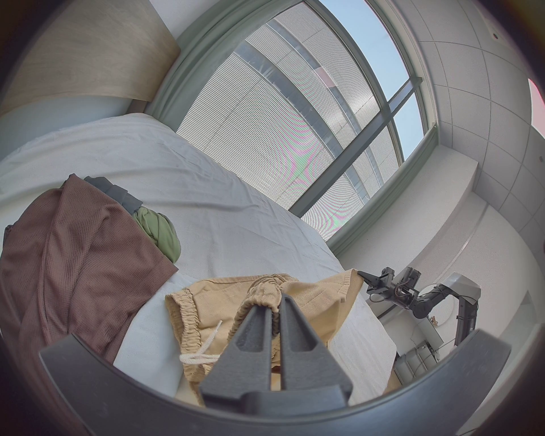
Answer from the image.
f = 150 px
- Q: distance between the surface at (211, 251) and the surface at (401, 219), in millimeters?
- 2409 millimeters.
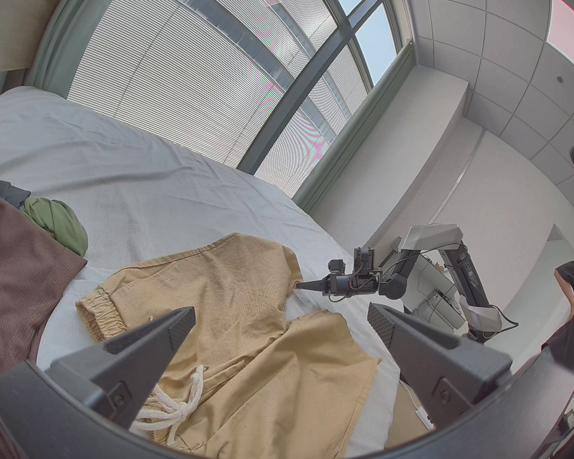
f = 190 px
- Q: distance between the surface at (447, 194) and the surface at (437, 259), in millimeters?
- 947 millimeters.
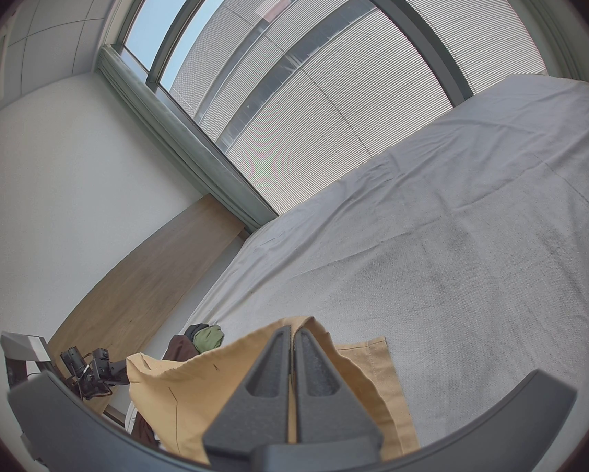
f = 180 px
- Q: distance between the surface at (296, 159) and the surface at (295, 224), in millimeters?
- 515 millimeters.
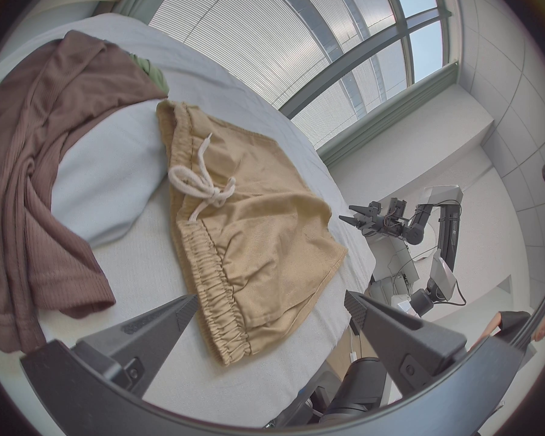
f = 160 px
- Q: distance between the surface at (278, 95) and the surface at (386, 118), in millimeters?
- 1436 millimeters.
